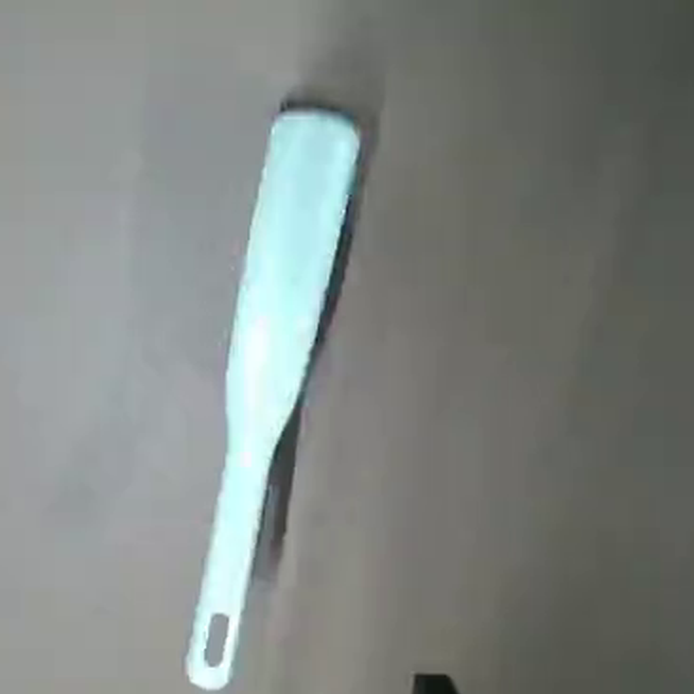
the brush handle at pixel column 246, row 469 - width - 0.9in.
